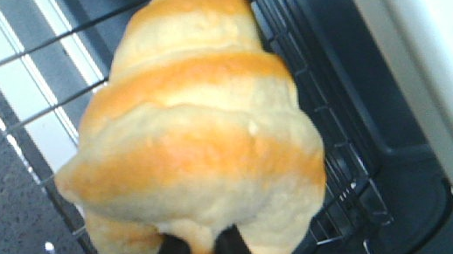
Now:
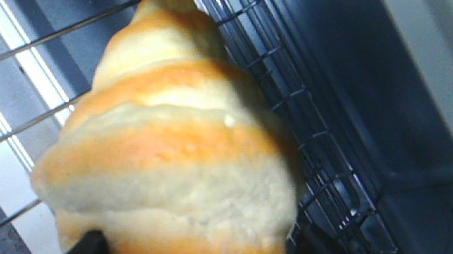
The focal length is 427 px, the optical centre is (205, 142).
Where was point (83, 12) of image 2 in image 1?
[113, 3]
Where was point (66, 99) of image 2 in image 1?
[101, 78]
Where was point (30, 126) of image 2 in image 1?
[72, 99]
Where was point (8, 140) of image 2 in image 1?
[55, 111]
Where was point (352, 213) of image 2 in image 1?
[353, 186]
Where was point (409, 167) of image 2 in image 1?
[404, 144]
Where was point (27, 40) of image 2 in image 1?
[69, 27]
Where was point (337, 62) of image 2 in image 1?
[338, 48]
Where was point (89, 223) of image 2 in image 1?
moved
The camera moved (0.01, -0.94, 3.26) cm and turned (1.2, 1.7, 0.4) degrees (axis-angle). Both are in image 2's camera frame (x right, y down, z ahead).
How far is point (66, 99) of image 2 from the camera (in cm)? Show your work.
In image 1: (101, 78)
Lens distortion: small
Without the rotation = (101, 78) rotated by (-1.2, -1.7, -0.4) degrees = (87, 87)
Shift in x = 87 - 66 = 21 px
Pixels from centre = 87 - 205 = -118 px
Depth = (focal length * move right - pixels from centre * move ahead) / shift = (427 * 0.01 - (-118) * 3.26) / 21 = (4.27 - (-384.68)) / 21 = 388.95 / 21 = 18.5 cm
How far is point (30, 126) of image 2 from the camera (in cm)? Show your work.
In image 1: (72, 99)
Lens distortion: small
Without the rotation = (72, 99) rotated by (-1.2, -1.7, -0.4) degrees = (58, 109)
Shift in x = 58 - 30 = 28 px
Pixels from centre = 58 - 205 = -147 px
Depth = (focal length * move right - pixels from centre * move ahead) / shift = (427 * 0.01 - (-147) * 3.26) / 28 = (4.27 - (-479.22)) / 28 = 483.49 / 28 = 17.3 cm
